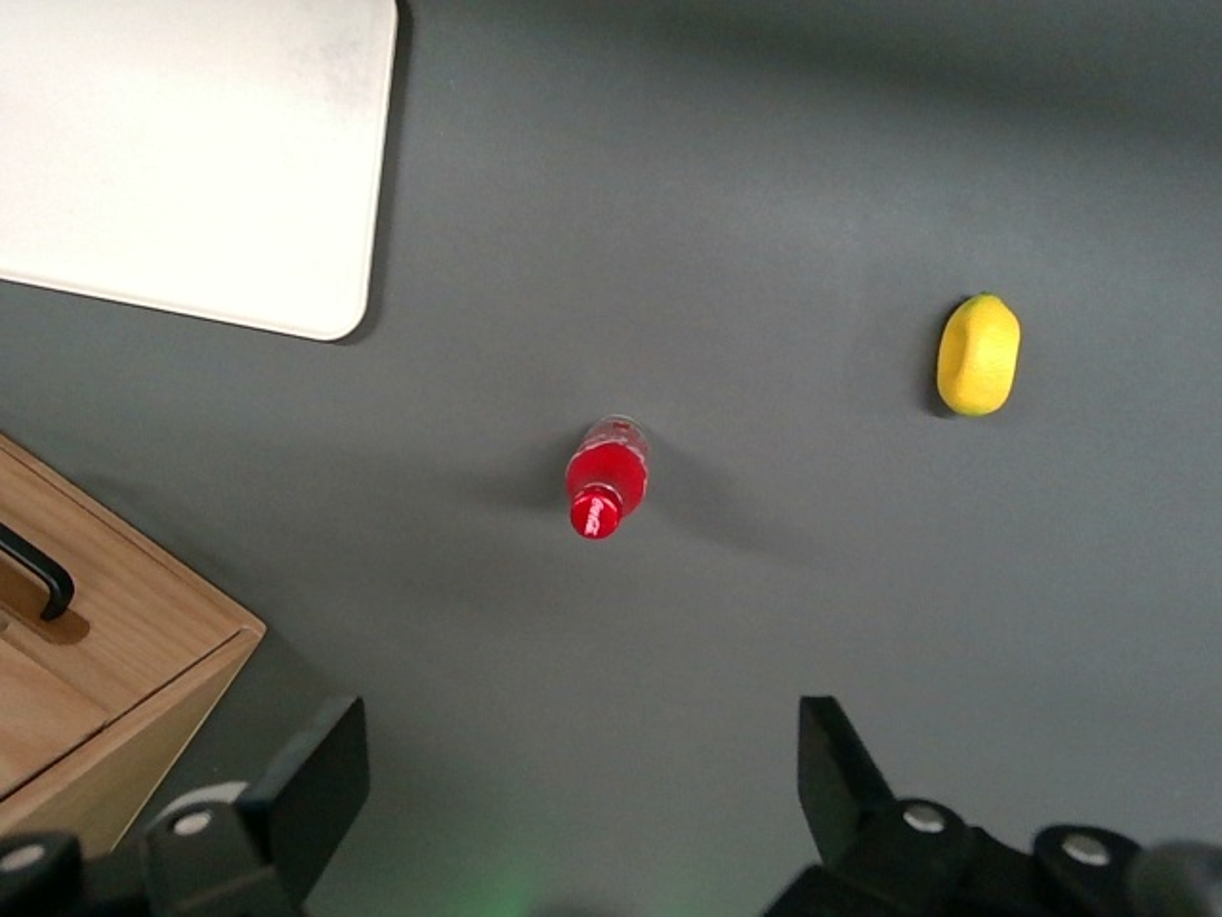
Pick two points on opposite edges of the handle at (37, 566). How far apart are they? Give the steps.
Actual size ≈ 6.0 cm
Endpoints: (19, 535), (64, 611)
Apparent size = √((64 - 19)² + (611 - 535)²) = 88 px
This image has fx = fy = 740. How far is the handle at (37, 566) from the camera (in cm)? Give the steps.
Distance from the camera = focal length × actual size / apparent size = 740 × 6.0 / 88 = 50.5 cm
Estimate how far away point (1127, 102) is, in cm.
51.0
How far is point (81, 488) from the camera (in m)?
0.619
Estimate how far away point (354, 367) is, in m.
0.582
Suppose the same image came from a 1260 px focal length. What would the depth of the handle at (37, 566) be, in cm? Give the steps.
Distance from the camera = focal length × actual size / apparent size = 1260 × 6.0 / 88 = 85.9 cm
